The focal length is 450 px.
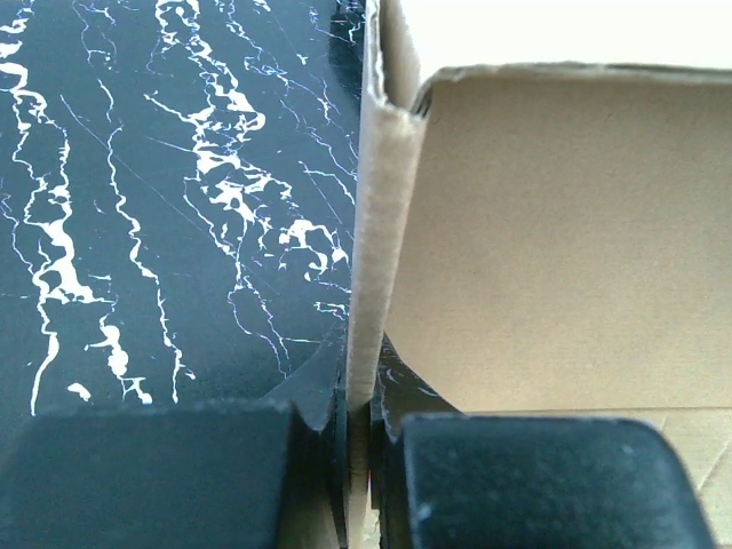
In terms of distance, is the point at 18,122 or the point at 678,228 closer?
the point at 678,228

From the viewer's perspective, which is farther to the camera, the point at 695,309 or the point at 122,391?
the point at 122,391

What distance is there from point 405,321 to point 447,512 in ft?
0.426

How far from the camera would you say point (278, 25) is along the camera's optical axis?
412 mm

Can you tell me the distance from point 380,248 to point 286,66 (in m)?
0.366

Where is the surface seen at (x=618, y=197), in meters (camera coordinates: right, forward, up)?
(0.075, 0.133, 0.024)

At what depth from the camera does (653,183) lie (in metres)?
0.130

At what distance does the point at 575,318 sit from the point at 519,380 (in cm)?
3.7

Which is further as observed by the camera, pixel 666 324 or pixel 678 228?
pixel 666 324

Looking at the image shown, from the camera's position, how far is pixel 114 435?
0.033 metres

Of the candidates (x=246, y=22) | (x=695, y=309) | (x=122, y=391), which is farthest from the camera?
(x=246, y=22)

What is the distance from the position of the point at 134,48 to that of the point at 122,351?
0.275m

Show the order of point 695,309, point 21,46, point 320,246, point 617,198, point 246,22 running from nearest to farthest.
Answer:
point 617,198 < point 695,309 < point 320,246 < point 21,46 < point 246,22

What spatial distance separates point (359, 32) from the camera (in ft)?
1.395

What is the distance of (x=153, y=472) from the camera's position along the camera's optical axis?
3.1cm

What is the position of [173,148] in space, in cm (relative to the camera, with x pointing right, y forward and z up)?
(-13.1, 29.9, 8.8)

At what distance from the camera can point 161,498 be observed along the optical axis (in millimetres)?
30

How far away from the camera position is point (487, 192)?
129 millimetres

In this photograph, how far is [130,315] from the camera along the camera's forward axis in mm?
225

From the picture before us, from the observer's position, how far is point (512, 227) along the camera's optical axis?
13.7cm

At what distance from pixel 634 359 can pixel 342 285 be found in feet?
0.480

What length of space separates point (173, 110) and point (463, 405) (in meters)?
0.285

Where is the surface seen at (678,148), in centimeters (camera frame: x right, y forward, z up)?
(8.7, 12.4, 3.7)
